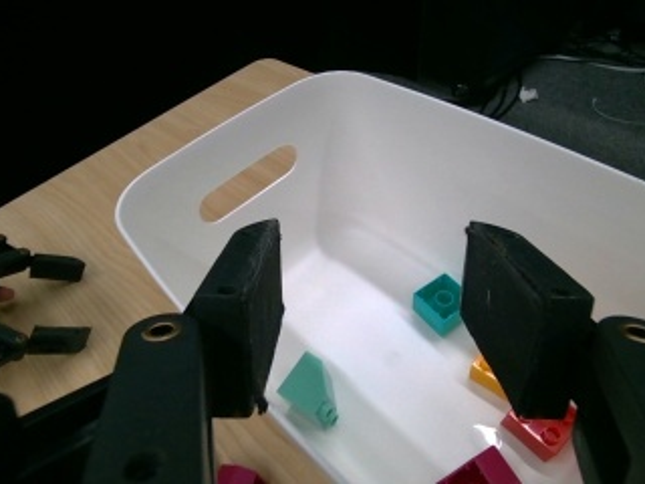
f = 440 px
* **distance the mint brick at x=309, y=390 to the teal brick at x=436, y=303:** 104 mm.
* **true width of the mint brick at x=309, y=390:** 39 mm.
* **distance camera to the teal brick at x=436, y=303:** 304 mm.
